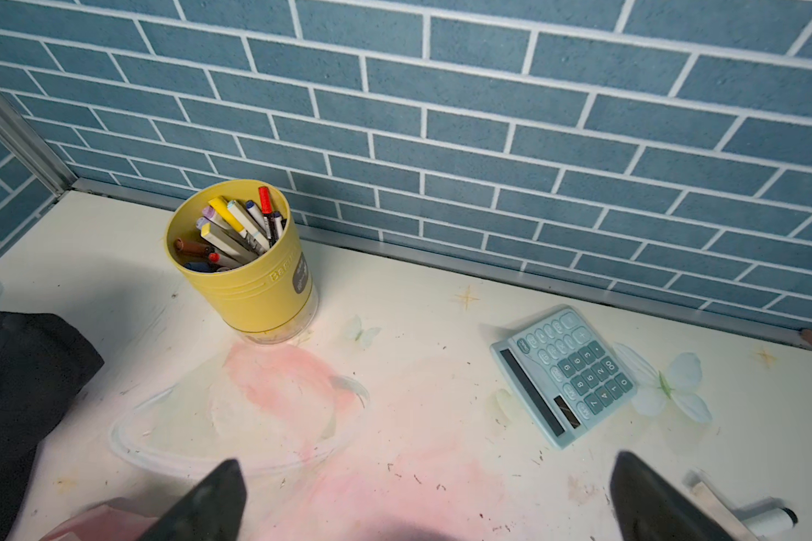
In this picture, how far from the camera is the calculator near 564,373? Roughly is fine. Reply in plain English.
It's 17 inches away.
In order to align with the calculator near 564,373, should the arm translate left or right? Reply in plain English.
My answer: right.
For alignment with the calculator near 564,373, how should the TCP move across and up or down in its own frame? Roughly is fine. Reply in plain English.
The gripper should go 7 inches right and 9 inches down.
